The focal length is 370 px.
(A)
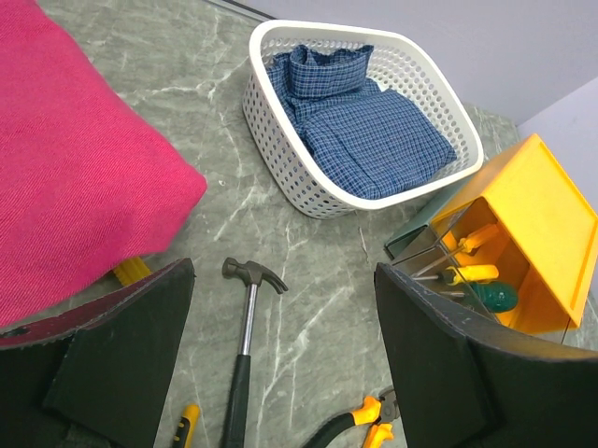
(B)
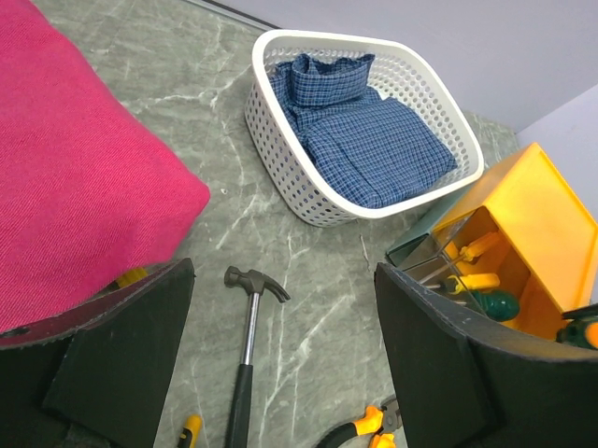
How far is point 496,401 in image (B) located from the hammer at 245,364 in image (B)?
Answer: 28.0 cm
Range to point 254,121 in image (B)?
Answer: 41.0 cm
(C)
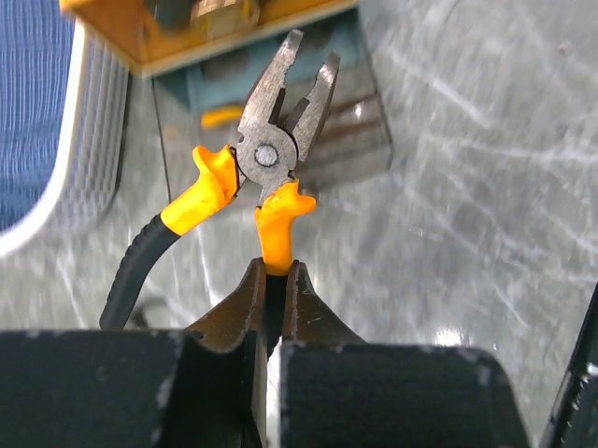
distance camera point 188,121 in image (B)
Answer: 39.9 cm
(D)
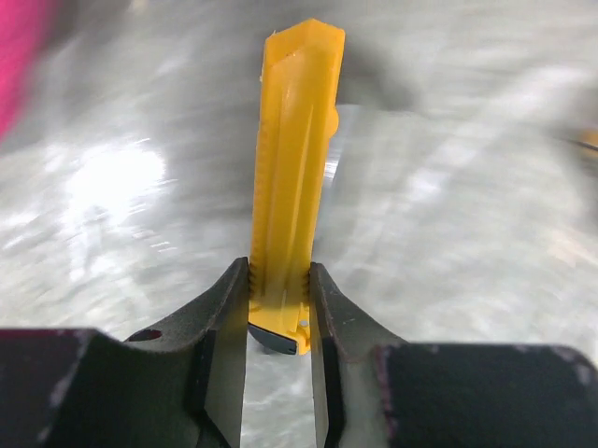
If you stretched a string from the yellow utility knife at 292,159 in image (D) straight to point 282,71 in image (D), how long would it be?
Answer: 2.6 cm
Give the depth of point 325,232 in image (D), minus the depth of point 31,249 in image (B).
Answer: -2.9 cm
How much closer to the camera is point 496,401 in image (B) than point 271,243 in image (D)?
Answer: 7.0 cm
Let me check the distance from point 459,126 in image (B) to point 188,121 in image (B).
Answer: 40.2 cm
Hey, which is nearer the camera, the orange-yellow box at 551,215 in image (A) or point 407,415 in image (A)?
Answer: point 407,415 in image (A)
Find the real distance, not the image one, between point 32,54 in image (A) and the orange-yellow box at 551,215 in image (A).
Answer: 54.4 cm
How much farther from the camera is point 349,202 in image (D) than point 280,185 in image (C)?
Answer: 5.4 cm
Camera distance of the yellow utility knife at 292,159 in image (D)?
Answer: 11.8 cm
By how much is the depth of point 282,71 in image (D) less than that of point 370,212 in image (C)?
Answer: 18.5 cm
